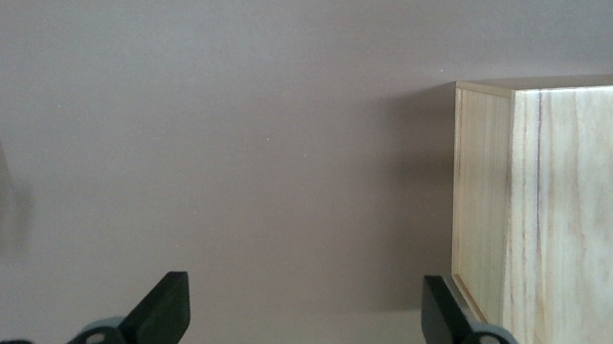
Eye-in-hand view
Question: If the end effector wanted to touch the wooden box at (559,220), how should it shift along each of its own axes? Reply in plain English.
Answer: Shift 276 millimeters right, 48 millimeters down and 294 millimeters forward.

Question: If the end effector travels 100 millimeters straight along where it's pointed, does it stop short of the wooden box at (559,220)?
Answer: Yes

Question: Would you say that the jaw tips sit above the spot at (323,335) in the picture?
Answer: Yes.

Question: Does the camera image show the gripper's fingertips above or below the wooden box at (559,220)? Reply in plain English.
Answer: The gripper's fingertips appear below the wooden box at (559,220) in the camera image.

